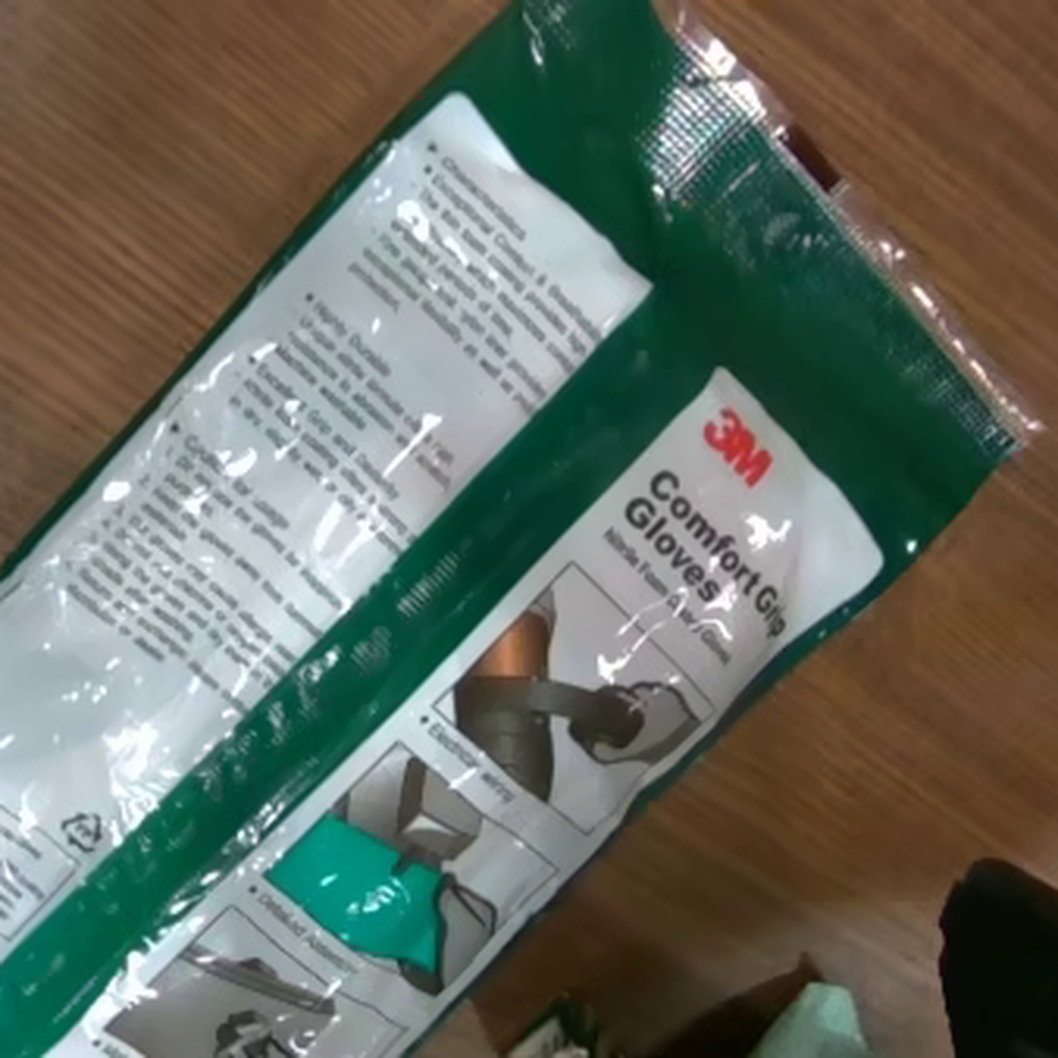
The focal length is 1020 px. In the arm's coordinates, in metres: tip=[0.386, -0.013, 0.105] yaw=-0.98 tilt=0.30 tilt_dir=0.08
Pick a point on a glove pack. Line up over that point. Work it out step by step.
Glove pack: at (361, 690)
Where the gripper would land: (344, 639)
Gap right in the picture ≈ 0.003 m
Gap up in the picture ≈ -0.009 m
Picture right, in the arm's axes = (cos(yaw), sin(yaw)) = (cos(-0.98), sin(-0.98)) = (0.557, -0.830)
Picture up, in the arm's axes = (-sin(yaw), cos(yaw)) = (0.830, 0.557)
Move = gap right * picture right + gap up * picture up = 0.003 * (0.557, -0.830) + (-0.009) * (0.830, 0.557) = (-0.006, -0.008) m
Goal = tip + move = (0.386, -0.013) + (-0.006, -0.008) = (0.380, -0.021) m
Distance to move = sqrt((-0.006)^2 + (-0.008)^2) = 0.010 m
Lined up already (within 0.02 m)? 0.010 < 0.02, so yes
